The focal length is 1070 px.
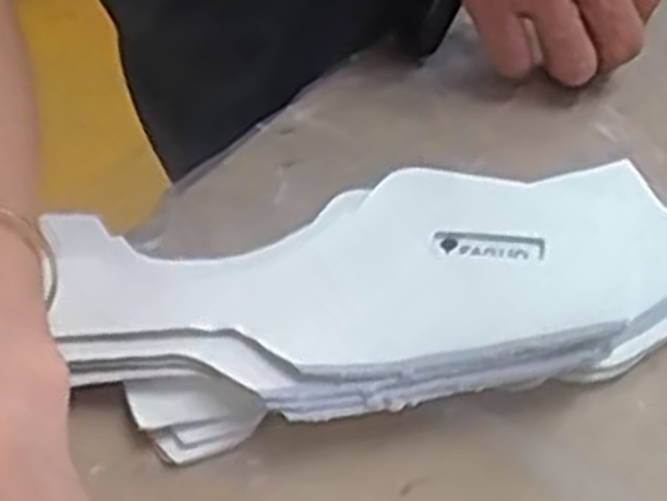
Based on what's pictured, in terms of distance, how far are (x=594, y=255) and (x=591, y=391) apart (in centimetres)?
4.8

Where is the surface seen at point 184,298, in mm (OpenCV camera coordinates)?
(-49, 16, 359)

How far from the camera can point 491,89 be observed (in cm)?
48.8

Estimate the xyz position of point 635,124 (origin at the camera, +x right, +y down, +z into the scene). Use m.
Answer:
(0.126, -0.053, 0.443)

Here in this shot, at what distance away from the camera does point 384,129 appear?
443mm

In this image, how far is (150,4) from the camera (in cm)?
53.7

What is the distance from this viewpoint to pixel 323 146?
17.19 inches

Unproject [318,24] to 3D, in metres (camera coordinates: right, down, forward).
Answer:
(-0.007, -0.103, 0.488)

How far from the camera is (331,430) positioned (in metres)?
0.299

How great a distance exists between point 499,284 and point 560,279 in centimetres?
1.9

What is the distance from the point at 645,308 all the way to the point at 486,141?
0.436 ft

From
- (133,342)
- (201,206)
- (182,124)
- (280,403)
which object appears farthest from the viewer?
(182,124)

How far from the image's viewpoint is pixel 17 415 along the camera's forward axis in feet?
0.756

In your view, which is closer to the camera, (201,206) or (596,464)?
(596,464)

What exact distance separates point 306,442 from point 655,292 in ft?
0.399

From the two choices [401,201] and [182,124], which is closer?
[401,201]

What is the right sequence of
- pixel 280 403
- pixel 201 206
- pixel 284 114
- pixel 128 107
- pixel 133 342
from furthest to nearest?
1. pixel 128 107
2. pixel 284 114
3. pixel 201 206
4. pixel 133 342
5. pixel 280 403

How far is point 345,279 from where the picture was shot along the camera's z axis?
34.7 centimetres

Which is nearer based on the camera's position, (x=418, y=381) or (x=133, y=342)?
(x=418, y=381)

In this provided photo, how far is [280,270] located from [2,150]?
9.5cm

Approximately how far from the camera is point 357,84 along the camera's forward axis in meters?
0.485

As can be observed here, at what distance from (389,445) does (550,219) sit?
0.328 feet

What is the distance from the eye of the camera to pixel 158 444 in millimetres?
306
